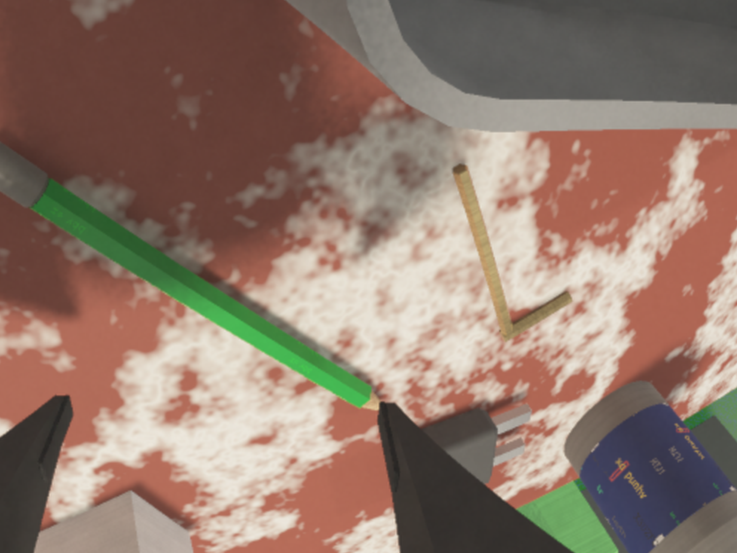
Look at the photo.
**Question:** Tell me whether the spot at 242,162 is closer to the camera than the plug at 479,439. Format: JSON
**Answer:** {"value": true}

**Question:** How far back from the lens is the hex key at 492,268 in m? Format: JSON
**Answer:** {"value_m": 0.189}

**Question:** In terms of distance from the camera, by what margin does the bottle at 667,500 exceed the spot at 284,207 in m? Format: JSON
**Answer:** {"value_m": 0.076}

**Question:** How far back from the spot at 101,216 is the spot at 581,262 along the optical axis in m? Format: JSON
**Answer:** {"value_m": 0.077}

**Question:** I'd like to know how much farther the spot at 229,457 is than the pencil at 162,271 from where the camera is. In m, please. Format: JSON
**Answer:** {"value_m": 0.061}

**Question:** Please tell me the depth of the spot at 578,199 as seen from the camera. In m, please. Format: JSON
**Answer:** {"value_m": 0.192}

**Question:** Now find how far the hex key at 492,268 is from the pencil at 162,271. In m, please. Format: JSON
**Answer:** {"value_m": 0.095}

